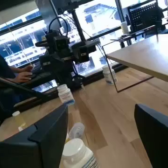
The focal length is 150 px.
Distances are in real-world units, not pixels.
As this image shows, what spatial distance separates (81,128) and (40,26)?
2.541m

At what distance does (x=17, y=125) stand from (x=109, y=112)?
391 mm

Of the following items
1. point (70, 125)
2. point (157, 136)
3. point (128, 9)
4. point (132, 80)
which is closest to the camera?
point (157, 136)

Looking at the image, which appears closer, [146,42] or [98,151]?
[98,151]

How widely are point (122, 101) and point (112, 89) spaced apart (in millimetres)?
113

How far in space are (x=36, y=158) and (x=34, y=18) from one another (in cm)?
283.9

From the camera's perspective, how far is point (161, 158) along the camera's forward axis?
0.073 m

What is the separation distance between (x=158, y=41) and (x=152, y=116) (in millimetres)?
410

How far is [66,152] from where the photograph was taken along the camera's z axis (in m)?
0.243

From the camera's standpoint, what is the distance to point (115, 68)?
793mm

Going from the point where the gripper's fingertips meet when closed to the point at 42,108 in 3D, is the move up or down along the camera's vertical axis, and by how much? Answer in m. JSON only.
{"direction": "down", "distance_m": 0.092}

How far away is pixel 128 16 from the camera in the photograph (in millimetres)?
1968

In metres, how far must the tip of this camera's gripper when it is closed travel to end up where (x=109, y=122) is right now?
0.322

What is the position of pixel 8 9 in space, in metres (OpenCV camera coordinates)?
(-1.228, -1.200, 2.469)

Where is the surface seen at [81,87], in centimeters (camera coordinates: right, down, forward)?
(-1.4, 2.0, 75.9)

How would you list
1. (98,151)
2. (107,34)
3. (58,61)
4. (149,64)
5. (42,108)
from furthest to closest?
(107,34), (42,108), (58,61), (98,151), (149,64)

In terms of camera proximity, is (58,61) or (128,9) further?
(128,9)

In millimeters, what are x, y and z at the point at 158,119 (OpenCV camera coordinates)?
(39, 19, 77)

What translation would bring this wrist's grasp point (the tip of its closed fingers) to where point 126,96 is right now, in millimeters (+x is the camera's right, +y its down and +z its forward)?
(131, 24, 404)

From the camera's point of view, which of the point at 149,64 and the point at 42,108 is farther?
the point at 42,108

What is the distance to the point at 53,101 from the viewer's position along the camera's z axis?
0.722m

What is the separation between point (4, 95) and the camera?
805 millimetres

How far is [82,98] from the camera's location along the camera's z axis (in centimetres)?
63.6

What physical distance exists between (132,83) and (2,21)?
8.706 ft

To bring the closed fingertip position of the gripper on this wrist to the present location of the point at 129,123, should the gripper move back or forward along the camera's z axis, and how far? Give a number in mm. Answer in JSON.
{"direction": "forward", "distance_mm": 272}

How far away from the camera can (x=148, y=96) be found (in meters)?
0.461

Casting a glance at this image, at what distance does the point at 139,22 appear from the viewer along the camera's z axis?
6.441 ft
